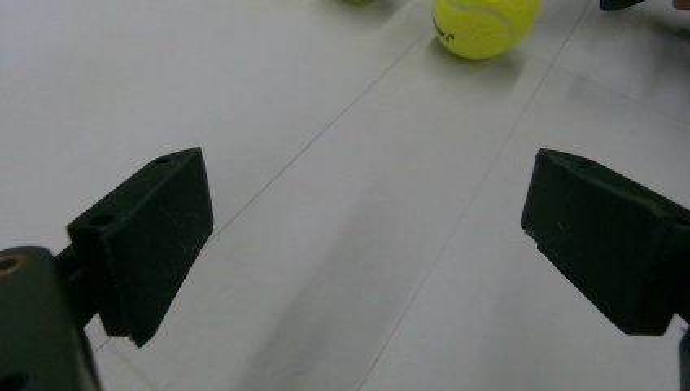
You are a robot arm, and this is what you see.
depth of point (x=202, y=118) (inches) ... 8
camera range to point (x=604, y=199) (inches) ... 3
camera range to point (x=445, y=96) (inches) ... 9
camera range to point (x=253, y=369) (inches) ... 5
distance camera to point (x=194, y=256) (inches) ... 3
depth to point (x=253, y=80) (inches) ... 9
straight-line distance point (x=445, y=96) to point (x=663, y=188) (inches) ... 5
